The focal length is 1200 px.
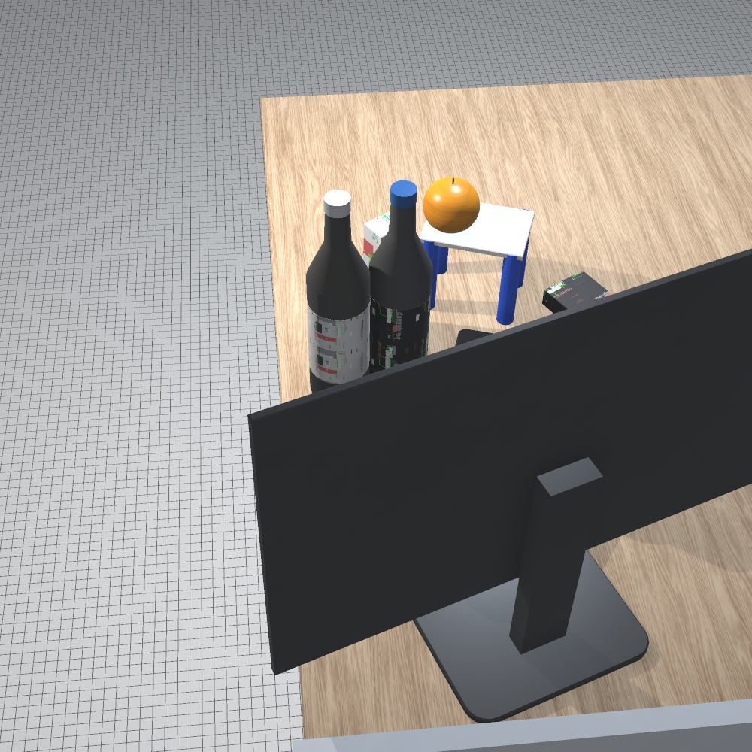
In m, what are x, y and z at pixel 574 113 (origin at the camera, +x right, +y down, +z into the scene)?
(0.326, -0.432, 1.983)

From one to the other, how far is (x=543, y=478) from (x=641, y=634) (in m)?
0.303

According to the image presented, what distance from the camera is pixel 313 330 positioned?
1.450 m

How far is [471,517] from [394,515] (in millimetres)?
91

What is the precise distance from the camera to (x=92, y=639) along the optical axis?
2.049 metres

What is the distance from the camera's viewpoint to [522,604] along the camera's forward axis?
1.223 m

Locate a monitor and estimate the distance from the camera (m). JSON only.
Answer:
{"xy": [505, 486], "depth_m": 1.082}

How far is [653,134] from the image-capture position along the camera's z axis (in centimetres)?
194.6

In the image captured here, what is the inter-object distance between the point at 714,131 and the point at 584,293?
49.9 centimetres

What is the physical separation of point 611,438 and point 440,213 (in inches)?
20.36

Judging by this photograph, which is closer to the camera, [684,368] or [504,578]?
[684,368]

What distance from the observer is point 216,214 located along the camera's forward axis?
2.845m

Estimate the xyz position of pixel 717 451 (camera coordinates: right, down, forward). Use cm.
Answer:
(34.4, 7.6, 121.4)

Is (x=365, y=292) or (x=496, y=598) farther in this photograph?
(x=365, y=292)

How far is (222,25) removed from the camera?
3438 millimetres

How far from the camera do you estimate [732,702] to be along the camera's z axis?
3.124 feet

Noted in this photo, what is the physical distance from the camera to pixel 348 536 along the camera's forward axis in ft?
3.367
